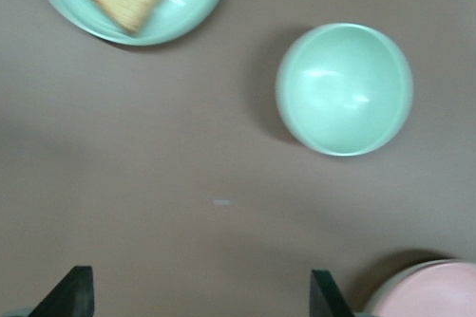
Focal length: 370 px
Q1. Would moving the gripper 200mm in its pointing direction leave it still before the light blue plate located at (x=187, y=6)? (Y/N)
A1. Y

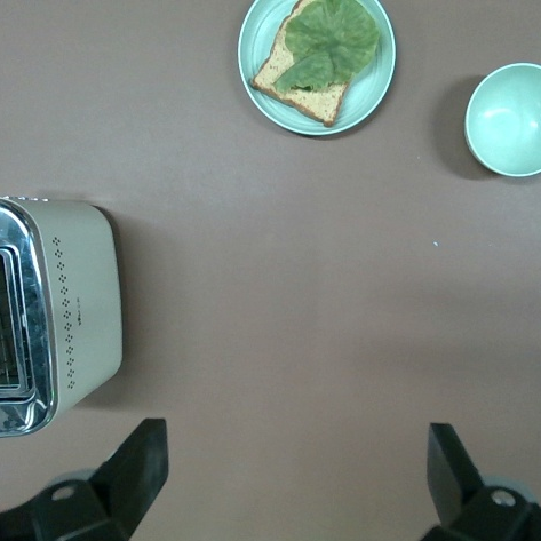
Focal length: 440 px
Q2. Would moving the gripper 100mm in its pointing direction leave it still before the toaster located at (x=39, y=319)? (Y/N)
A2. Y

